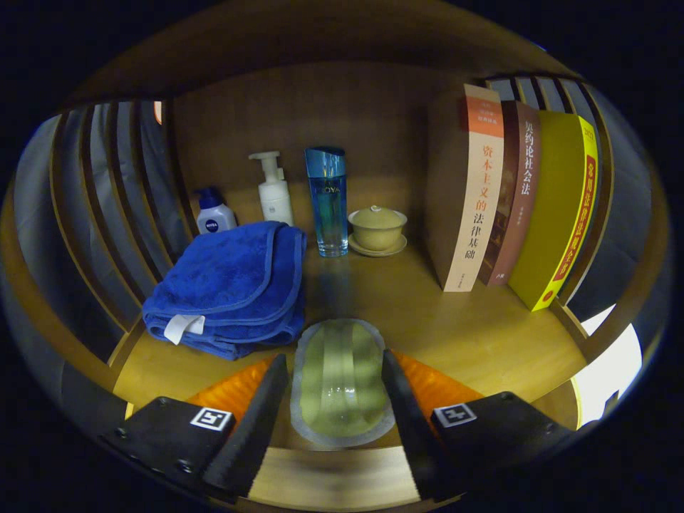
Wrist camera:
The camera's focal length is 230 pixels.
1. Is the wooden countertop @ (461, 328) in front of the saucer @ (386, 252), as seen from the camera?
yes
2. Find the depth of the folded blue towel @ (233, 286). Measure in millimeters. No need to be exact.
roughly 207 mm
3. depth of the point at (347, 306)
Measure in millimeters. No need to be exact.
roughly 269 mm
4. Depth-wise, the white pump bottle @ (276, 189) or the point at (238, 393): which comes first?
the point at (238, 393)
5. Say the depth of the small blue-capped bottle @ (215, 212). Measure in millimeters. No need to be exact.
roughly 342 mm
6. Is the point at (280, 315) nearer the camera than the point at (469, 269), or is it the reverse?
the point at (280, 315)
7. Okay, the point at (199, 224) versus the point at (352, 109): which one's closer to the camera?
the point at (352, 109)
